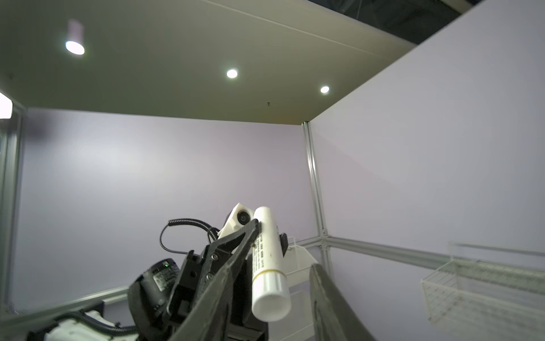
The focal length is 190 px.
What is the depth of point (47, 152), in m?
0.570
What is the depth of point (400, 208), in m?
0.597
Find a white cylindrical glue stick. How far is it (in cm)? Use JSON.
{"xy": [271, 301], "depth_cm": 11.5}
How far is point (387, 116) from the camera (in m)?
0.619
